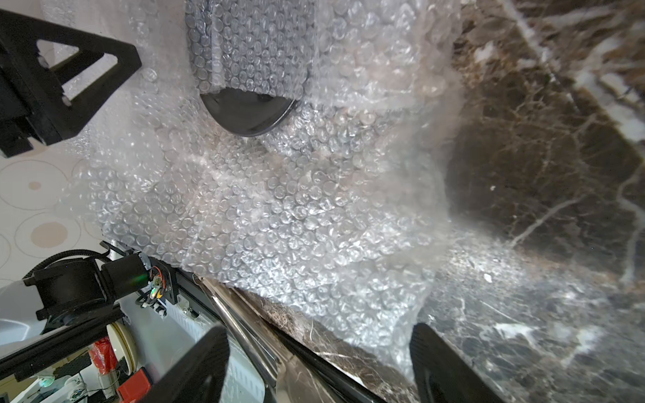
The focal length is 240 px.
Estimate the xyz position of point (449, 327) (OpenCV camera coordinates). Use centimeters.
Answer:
(8.4, 7.7, 16.0)

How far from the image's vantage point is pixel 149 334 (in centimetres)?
57.9

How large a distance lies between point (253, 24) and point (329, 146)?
10.3 centimetres

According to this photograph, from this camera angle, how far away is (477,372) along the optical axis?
6.17 inches

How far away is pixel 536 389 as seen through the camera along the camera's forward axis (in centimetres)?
14.0

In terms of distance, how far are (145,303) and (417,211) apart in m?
0.494

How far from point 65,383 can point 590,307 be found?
156.5 cm

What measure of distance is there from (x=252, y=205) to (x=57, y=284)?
0.345m

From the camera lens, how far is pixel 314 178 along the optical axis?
7.65 inches

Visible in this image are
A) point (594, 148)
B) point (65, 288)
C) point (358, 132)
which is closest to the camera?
point (594, 148)

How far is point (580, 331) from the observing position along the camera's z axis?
4.86 inches

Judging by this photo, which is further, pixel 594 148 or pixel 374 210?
pixel 374 210

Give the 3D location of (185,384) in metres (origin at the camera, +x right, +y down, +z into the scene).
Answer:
(-0.038, 0.048, 0.067)

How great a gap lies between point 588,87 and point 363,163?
0.108 m

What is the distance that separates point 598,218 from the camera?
111mm

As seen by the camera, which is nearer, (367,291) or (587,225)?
(587,225)

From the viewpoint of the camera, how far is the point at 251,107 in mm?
194

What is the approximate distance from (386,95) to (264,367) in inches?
10.57

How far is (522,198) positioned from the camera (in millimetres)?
125

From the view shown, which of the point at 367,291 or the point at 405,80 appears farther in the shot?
the point at 367,291

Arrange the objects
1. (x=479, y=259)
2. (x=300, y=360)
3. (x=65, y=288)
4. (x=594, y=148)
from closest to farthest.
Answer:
(x=594, y=148) < (x=479, y=259) < (x=300, y=360) < (x=65, y=288)

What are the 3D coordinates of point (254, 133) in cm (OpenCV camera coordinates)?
(-5.4, -5.0, 19.1)

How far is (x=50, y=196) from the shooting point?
543mm
